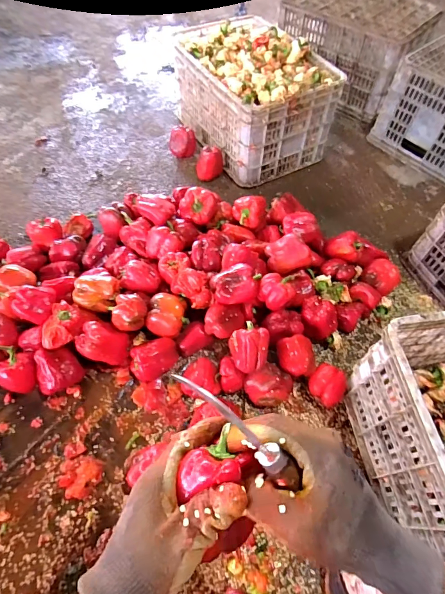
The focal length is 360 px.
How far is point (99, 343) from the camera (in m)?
0.738
